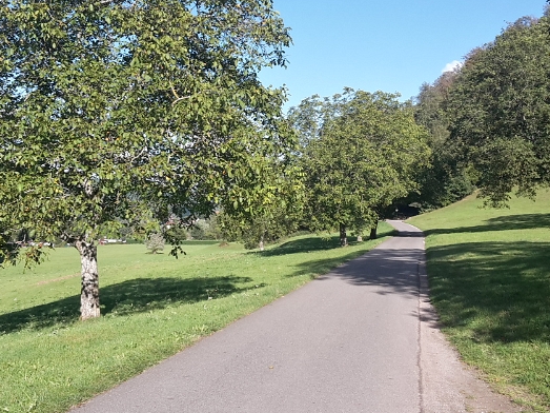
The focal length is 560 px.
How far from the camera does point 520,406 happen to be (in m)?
5.99

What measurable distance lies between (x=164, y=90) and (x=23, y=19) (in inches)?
133

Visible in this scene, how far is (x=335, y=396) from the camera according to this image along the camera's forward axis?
6.07 metres

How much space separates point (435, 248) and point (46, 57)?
820 inches

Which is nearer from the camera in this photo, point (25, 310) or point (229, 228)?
point (229, 228)

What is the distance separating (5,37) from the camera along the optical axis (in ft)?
40.9

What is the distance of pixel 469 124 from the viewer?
3949 centimetres

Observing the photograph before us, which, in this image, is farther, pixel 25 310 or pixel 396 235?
pixel 396 235

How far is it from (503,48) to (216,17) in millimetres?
29013

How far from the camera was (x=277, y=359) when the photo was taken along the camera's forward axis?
7.67 metres

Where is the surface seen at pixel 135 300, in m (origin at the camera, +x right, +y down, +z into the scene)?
(-4.68, 3.15, 18.51)

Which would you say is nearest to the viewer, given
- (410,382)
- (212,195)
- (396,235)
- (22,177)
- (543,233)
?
(410,382)

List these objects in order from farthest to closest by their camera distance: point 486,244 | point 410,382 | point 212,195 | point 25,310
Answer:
1. point 486,244
2. point 25,310
3. point 212,195
4. point 410,382

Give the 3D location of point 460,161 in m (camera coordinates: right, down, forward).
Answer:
(13.77, -3.33, 42.69)

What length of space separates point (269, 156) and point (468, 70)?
33739mm

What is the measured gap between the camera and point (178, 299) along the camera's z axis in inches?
682

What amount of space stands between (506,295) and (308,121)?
27.3 metres

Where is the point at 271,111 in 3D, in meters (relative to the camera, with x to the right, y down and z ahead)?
(-0.09, -2.37, 13.97)

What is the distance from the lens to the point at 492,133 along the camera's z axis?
127ft

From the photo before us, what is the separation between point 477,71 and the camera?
40.1m

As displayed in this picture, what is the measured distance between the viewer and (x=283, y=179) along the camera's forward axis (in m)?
14.1

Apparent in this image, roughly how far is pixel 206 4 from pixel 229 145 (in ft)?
15.5

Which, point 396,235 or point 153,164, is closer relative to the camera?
point 153,164
